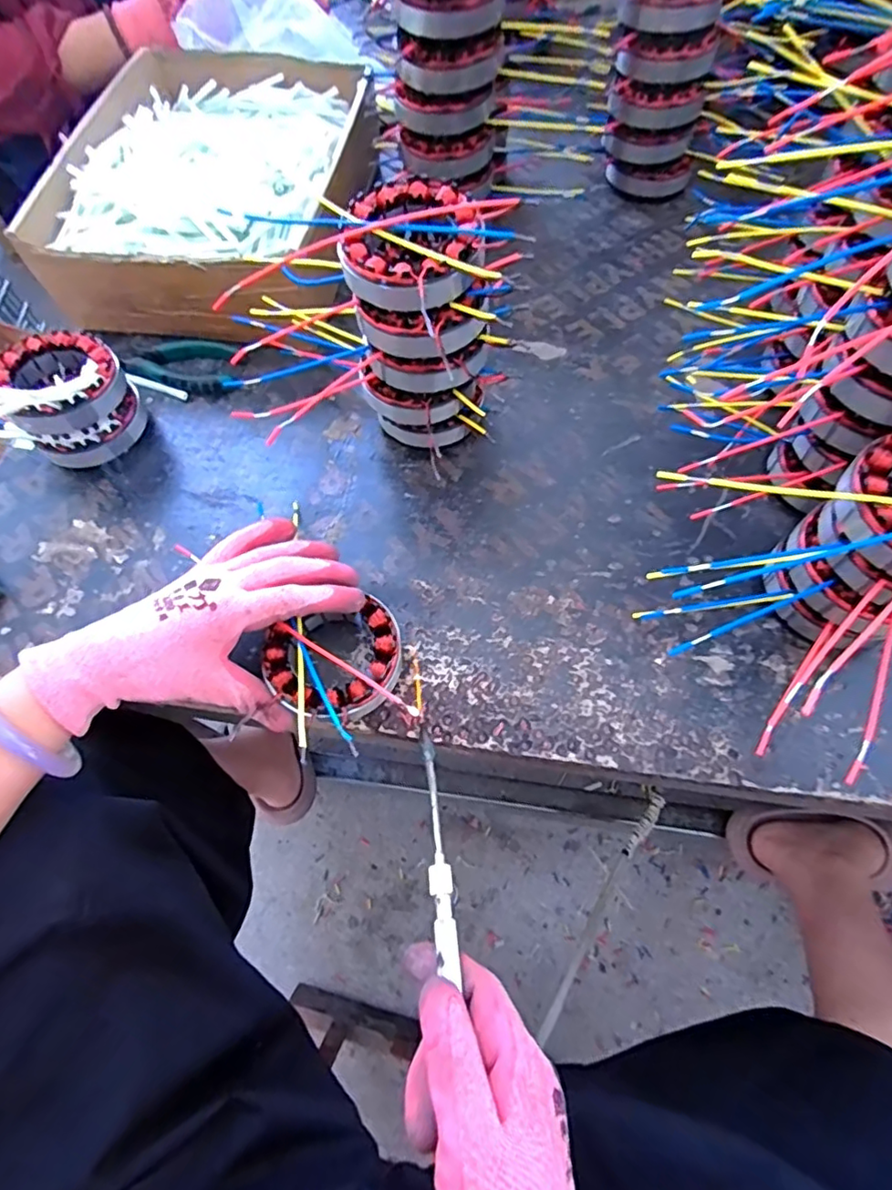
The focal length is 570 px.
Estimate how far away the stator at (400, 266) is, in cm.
34.8
